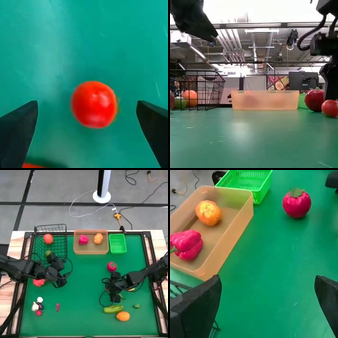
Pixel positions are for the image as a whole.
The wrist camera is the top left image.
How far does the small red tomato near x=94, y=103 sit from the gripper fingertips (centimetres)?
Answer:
about 1.0 centimetres
